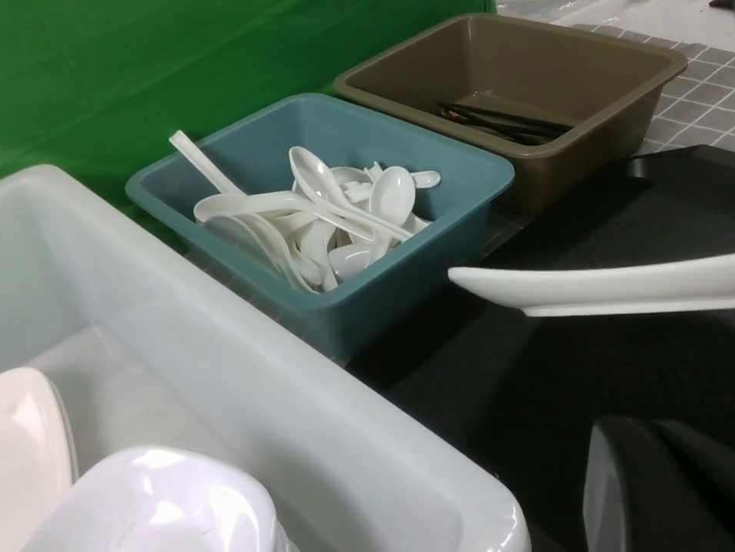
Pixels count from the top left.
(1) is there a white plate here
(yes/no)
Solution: yes
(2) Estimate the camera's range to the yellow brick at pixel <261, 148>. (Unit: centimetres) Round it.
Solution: no yellow brick in view
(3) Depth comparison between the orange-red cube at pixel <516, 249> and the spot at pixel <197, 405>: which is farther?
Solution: orange-red cube not found
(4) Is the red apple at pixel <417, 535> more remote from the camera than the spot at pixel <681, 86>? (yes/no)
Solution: not visible
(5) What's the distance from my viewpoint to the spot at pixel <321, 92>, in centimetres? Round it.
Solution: 77
